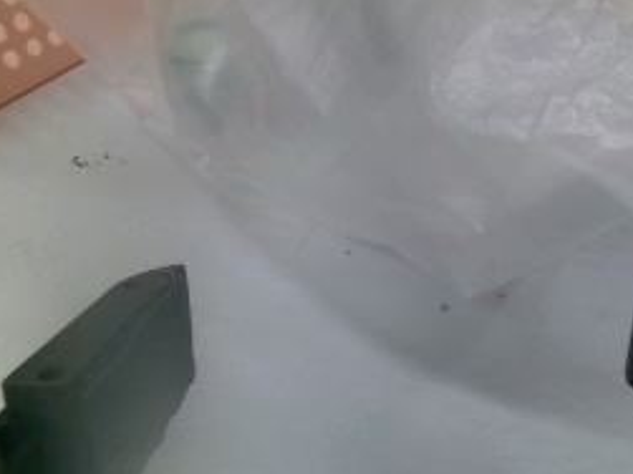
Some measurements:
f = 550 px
(1) Camera distance of the point at <303, 351> (inches)? No need to be exact. Return JSON.
Solution: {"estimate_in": 8}
(2) depth check: the point at <44, 460> vs the point at <54, 205>, which is farther
Return JSON.
Solution: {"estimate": "point at <54, 205>"}
(3) The point at <97, 278> is how far from the camera (inches)? No need to be exact. Return JSON.
Solution: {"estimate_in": 9}
